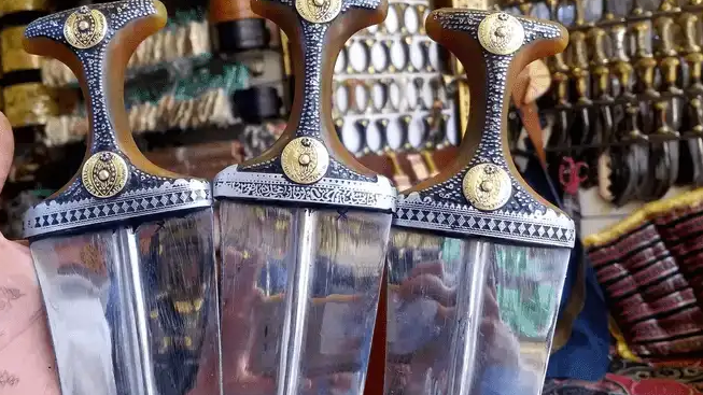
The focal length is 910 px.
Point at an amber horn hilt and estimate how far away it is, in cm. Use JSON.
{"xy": [315, 54], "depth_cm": 41.3}
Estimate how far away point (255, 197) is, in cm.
41.1
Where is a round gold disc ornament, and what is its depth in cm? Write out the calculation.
Pixel: (487, 186)
Opposite edges: (465, 174), (509, 199)
Span in pixels = √((509 − 465)² + (199 − 174)²) = 51 px
True span ≈ 2.2 cm
Distance from the camera = focal length × true span ÷ span in pixels = 910 × 2.2 ÷ 51 = 39.3 cm
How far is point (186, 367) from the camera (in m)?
0.404
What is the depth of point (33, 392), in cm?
42.5
